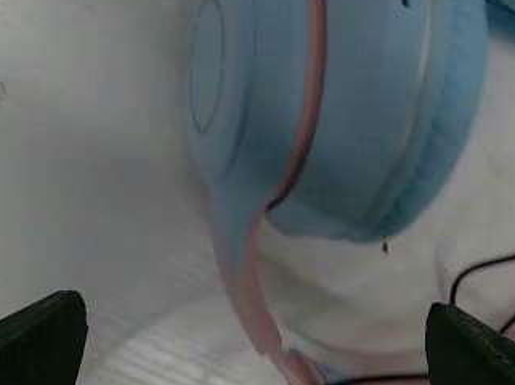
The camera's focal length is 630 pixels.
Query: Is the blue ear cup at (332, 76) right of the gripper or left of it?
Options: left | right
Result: right
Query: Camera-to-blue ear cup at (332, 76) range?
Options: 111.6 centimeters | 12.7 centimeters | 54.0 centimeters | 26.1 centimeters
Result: 12.7 centimeters
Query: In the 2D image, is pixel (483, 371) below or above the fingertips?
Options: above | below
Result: below
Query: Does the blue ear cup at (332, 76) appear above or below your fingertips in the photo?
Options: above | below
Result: above
